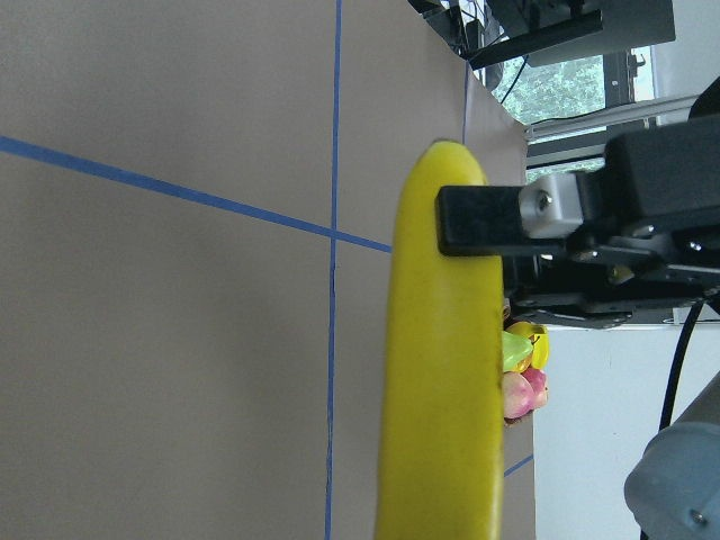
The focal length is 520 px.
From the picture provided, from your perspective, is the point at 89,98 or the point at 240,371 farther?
the point at 240,371

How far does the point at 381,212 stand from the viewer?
714 millimetres

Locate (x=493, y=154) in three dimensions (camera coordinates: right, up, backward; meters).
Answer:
(0.281, 0.248, -1.102)

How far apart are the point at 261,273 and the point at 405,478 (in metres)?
0.37

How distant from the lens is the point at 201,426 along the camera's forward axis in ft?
1.47

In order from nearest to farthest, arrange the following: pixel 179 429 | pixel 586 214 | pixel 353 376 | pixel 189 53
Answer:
pixel 586 214 < pixel 179 429 < pixel 189 53 < pixel 353 376

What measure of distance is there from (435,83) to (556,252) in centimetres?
77.0

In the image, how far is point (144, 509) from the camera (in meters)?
0.40

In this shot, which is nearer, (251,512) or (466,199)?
(466,199)

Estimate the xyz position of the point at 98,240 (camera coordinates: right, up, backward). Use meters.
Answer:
(-0.190, 0.023, -0.379)

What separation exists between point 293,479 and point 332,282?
0.717ft

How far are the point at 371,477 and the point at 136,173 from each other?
1.517 ft

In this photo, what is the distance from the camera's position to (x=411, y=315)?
0.18 metres

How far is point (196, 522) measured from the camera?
43.6 cm

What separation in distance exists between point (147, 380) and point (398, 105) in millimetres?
540

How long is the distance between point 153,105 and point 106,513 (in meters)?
0.31

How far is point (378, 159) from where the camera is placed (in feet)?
2.35

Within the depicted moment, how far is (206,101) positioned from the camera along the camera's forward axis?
46.9 centimetres

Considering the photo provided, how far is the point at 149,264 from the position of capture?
41.3 cm

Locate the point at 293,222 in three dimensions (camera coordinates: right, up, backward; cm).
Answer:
(-7.2, 5.4, -56.1)

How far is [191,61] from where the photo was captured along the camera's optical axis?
0.46 m

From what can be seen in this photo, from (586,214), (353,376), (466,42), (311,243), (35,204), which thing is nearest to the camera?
(586,214)
